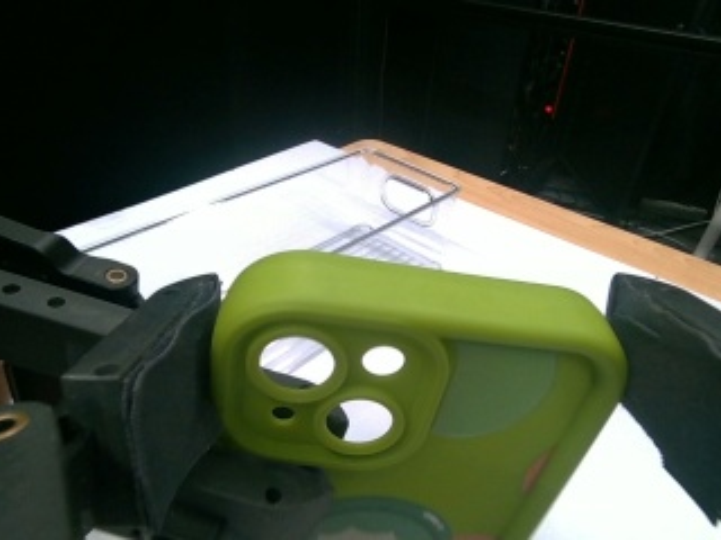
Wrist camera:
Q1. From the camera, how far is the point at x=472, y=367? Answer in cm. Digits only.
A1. 8.2

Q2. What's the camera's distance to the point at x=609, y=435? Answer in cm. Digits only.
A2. 27.1

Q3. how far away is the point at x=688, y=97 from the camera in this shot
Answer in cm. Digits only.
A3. 154.6

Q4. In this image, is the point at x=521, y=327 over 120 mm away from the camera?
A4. no

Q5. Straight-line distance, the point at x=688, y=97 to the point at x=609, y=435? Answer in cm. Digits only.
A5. 169.8

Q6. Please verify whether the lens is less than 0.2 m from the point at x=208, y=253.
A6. no

